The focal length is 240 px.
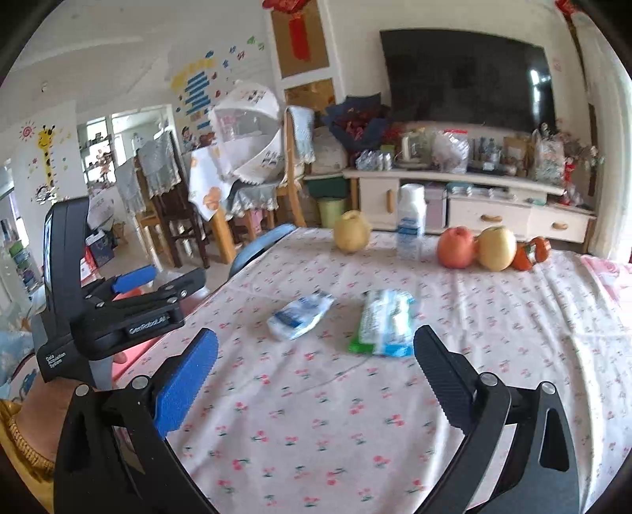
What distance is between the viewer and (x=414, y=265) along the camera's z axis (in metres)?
0.415

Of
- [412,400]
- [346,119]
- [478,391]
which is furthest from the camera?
[346,119]

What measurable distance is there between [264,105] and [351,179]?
70.8 centimetres

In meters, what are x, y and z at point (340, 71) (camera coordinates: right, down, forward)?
(0.159, -1.351, 1.334)

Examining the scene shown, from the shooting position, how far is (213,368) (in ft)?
0.880

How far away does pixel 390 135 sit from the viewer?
1388 mm

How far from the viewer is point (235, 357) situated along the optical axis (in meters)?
0.284

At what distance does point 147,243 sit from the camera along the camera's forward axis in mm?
1779

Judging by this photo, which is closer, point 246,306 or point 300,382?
point 300,382

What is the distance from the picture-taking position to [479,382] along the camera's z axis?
0.062m

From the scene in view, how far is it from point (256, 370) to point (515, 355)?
1.041 feet

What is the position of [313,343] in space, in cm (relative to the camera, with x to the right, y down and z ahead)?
(-0.6, 10.2, 29.4)

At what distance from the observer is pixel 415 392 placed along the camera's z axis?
209 millimetres

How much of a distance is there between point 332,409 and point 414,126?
165.5 cm

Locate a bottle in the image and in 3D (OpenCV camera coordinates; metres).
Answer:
(411, 222), at (0.163, -0.070, 0.400)

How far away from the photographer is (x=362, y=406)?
0.207 metres

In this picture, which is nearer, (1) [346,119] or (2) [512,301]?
(2) [512,301]

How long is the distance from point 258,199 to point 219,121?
591mm
